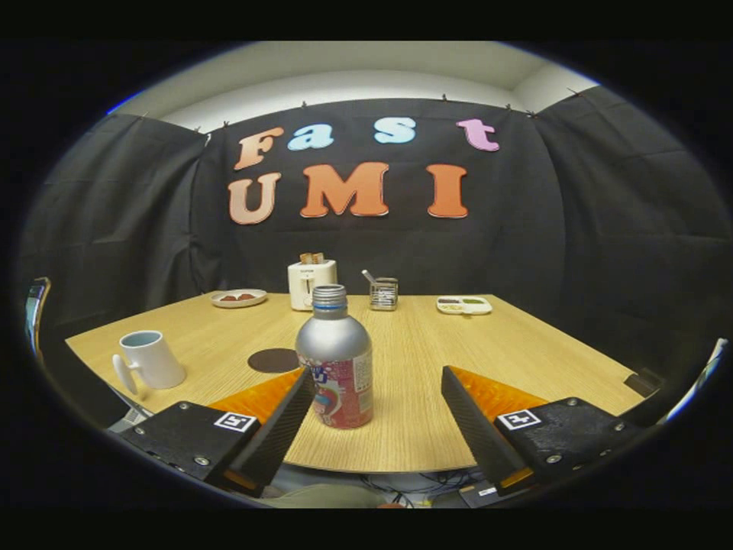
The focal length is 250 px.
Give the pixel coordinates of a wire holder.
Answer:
(383, 293)

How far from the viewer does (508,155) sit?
2.649 feet

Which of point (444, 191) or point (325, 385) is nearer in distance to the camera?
point (325, 385)

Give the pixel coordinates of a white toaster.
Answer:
(311, 283)

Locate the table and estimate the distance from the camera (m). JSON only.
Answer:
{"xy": [410, 359], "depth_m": 0.385}

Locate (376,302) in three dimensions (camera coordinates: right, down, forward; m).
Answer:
(0.029, 0.087, 0.688)

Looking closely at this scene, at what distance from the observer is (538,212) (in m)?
0.795

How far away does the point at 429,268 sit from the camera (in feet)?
3.035

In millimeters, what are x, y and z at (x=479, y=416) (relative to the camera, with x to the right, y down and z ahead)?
(46, 67, 76)

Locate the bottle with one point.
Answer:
(335, 359)

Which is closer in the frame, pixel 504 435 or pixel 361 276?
pixel 504 435

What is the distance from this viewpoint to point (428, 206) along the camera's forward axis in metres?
0.901

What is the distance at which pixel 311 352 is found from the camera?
196mm

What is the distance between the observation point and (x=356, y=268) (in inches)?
38.43

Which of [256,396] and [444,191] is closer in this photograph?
[256,396]

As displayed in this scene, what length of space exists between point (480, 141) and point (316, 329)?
3.591 feet

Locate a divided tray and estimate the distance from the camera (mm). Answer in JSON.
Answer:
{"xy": [463, 305], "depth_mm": 655}

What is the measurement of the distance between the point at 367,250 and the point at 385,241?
83 mm

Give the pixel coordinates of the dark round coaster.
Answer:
(272, 360)

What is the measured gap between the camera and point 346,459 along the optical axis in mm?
162

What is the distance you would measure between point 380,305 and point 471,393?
1.930 ft

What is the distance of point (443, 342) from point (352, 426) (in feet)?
0.957

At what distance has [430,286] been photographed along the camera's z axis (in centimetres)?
93.2
